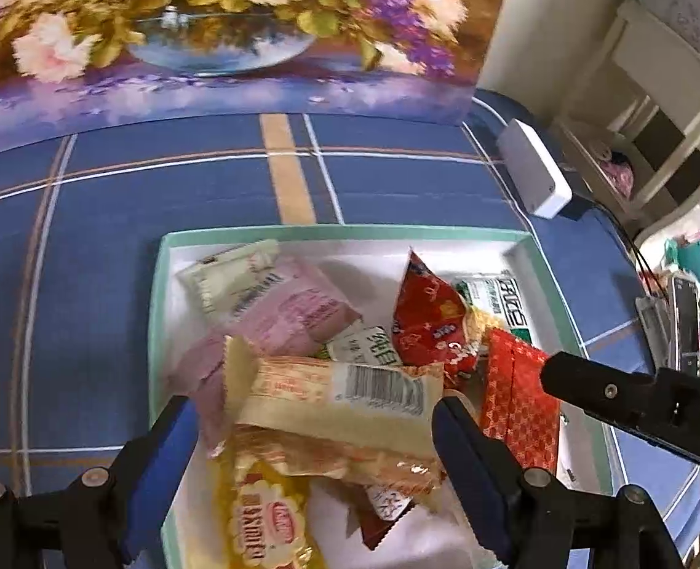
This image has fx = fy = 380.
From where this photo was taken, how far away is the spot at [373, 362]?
8.1 in
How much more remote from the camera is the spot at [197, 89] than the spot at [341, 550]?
4.8 in
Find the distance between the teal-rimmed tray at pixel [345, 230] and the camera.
10.0 in
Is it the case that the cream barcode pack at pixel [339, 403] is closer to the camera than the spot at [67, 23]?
Yes
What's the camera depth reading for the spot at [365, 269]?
10.5 in
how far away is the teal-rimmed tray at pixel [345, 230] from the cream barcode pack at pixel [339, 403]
5.8 in
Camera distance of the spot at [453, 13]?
11.8 in
